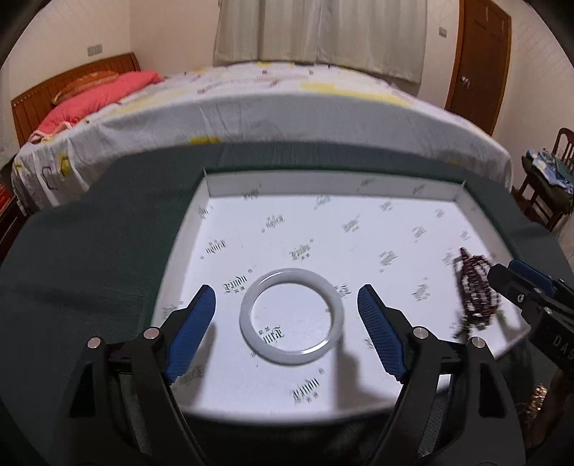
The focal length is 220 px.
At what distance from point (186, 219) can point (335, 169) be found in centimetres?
15.3

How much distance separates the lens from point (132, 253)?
0.571 feet

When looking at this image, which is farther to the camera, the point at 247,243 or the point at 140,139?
the point at 140,139

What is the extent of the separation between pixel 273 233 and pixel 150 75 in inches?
60.08

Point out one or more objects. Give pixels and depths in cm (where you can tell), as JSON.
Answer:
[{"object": "shallow white printed cardboard tray", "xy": [323, 186], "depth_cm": 23.0}, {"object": "translucent white jade-like bangle", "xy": [291, 315]}]

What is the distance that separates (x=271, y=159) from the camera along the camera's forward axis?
33.1 centimetres

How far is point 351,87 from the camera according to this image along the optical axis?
47.1cm

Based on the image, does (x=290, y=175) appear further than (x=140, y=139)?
No

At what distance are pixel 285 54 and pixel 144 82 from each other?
3.299 feet

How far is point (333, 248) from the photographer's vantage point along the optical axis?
18.5 centimetres

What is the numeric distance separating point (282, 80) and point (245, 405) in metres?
0.67

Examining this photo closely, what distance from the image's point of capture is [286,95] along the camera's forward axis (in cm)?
36.4

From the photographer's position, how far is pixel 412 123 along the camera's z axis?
0.36m

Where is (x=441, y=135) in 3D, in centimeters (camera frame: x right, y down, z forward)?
(34.0, -21.2, 36.5)

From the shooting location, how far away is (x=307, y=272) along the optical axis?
0.16 meters

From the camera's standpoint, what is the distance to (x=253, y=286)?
154 mm

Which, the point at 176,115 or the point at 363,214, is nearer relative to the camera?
the point at 363,214

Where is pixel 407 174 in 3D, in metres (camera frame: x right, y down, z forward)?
(0.139, -0.066, 0.223)
